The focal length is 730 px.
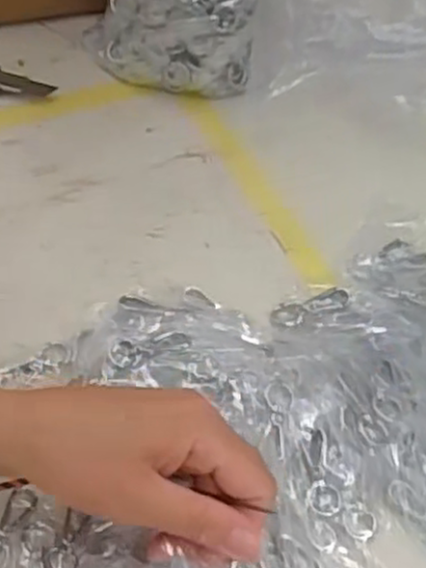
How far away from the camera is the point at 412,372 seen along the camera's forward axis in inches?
20.24

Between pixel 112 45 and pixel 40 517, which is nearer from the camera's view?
pixel 40 517

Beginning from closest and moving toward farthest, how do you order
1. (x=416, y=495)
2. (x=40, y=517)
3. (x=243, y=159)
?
(x=40, y=517) < (x=416, y=495) < (x=243, y=159)

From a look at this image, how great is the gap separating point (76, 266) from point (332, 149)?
24.6 cm

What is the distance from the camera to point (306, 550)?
442mm

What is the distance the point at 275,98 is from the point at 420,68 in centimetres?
12.6

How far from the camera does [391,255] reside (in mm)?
602

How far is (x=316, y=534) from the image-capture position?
1.476 feet

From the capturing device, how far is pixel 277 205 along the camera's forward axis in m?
0.622

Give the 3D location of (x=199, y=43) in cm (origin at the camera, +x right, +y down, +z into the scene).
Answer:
(-1.4, -19.2, 62.9)

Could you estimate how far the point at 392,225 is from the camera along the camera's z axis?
2.067 ft

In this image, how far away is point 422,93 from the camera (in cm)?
67.6

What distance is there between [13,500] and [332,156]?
1.279 ft

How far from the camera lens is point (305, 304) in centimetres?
55.7

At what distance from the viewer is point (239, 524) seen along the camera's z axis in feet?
1.130

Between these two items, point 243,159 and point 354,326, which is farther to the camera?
point 243,159

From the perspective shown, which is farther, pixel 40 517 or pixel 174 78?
pixel 174 78

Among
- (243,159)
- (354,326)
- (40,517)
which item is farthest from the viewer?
(243,159)

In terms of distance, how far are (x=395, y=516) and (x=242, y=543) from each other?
0.529ft

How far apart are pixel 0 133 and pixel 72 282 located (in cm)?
17.4

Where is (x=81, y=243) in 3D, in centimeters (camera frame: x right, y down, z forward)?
(-10.1, -3.0, 55.4)

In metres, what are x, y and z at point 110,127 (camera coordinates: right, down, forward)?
(-0.091, -0.133, 0.646)

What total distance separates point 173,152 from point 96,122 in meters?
0.074
